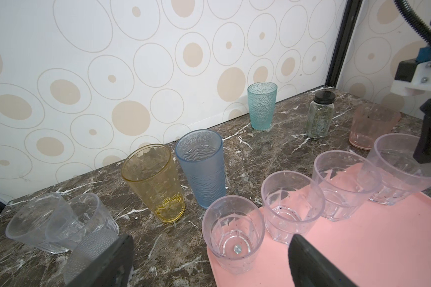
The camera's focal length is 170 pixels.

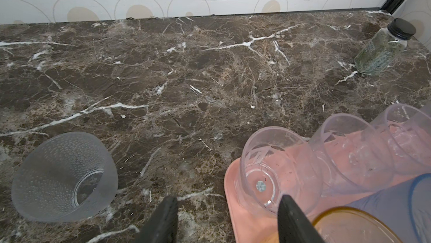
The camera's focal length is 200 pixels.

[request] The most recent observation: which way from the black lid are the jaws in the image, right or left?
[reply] left
